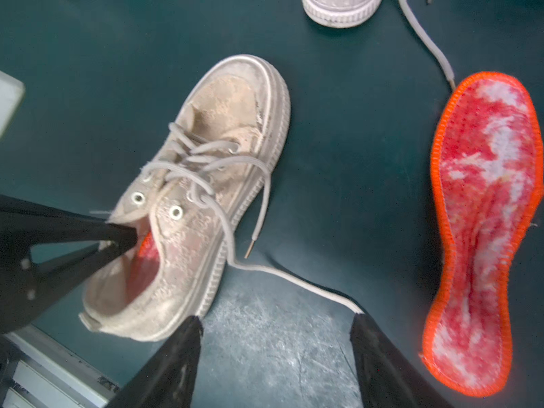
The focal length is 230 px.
1. If the two vertical halves of the frame changed places, would the shoe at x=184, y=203 be found to the right of the centre line?
Yes
2. If the arm adds an item to the right end of the row formed by the shoe and the orange-edged red-and-white woven insole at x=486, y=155, which one does it go next to, the orange-edged red-and-white woven insole or the shoe?
The orange-edged red-and-white woven insole
3. If a hand at the photo's centre retreats from the orange-edged red-and-white woven insole, does it go right or left?
Left
